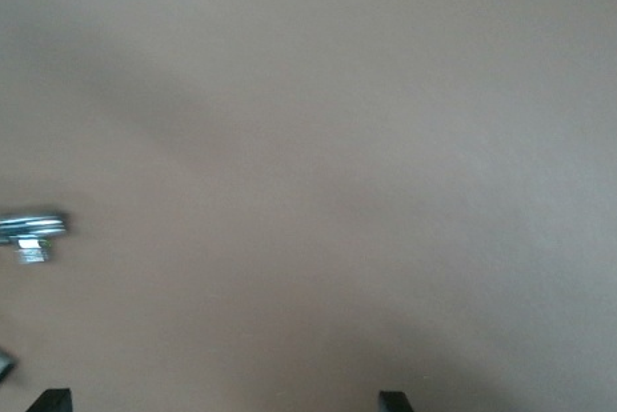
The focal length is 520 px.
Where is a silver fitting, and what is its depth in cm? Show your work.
Pixel: (27, 231)
Edges: (22, 212), (22, 262)
Apparent size = 262 − 212 = 50 px
True size ≈ 3.7 cm
Distance from the camera = focal length × true size / apparent size = 520 × 3.7 / 50 = 38.5 cm
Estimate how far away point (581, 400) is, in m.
0.406
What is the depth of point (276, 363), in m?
0.417
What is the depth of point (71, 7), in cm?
35.0
